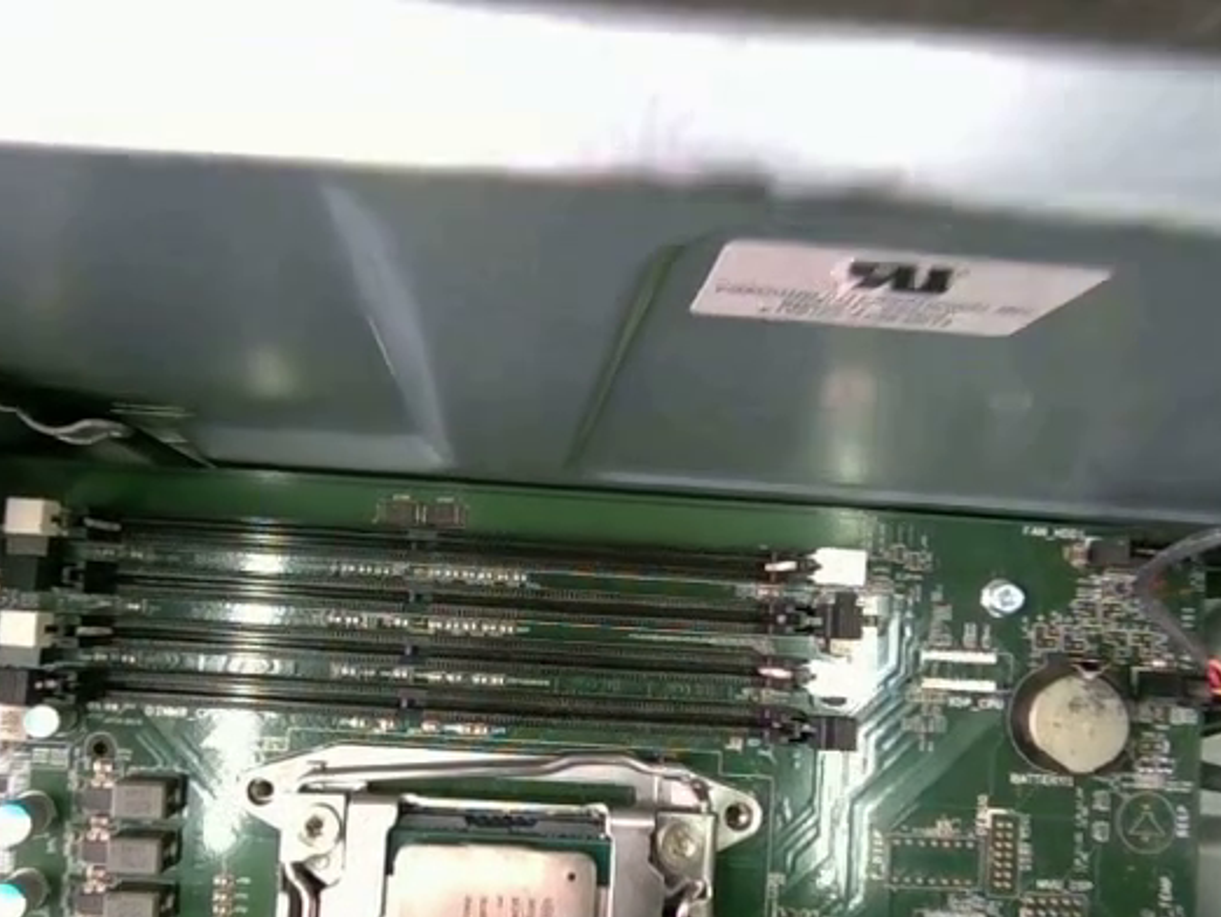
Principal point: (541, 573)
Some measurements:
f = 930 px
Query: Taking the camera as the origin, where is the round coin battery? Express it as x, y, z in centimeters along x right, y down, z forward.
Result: (10.5, 2.8, 18.1)
